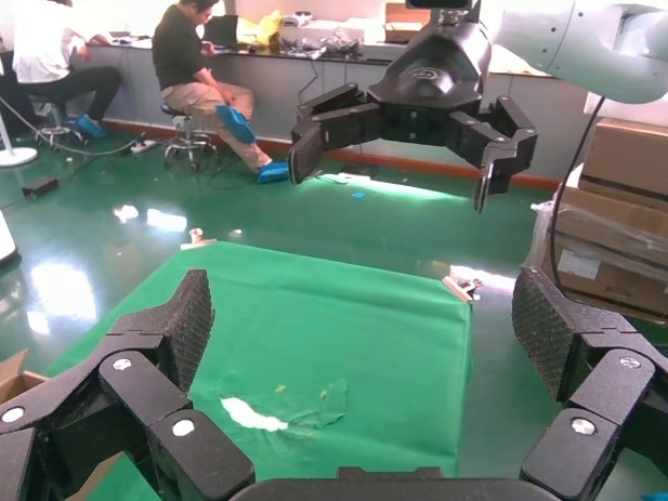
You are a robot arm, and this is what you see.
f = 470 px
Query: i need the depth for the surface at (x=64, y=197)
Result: 282.0 cm.
